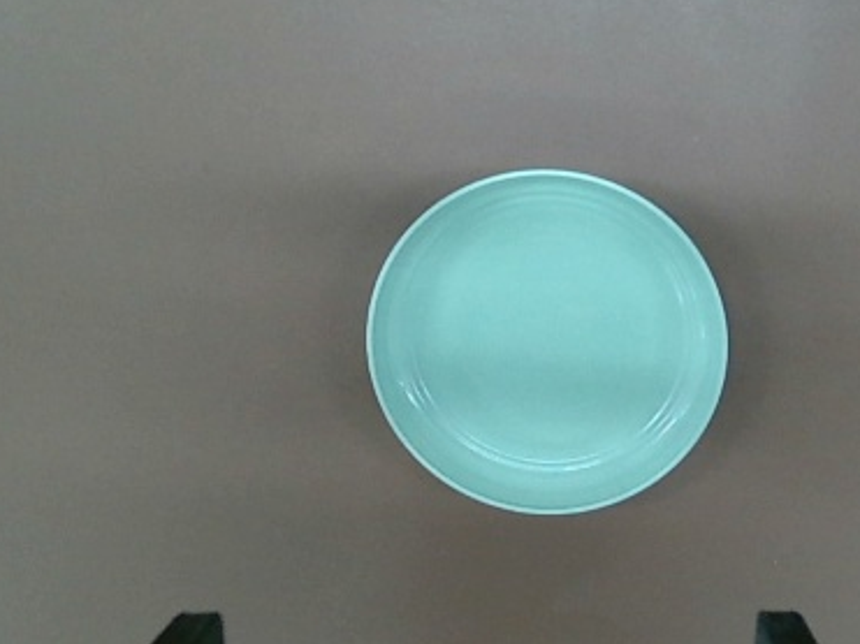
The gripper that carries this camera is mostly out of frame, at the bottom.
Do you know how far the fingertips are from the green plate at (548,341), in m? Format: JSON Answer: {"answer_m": 0.35}
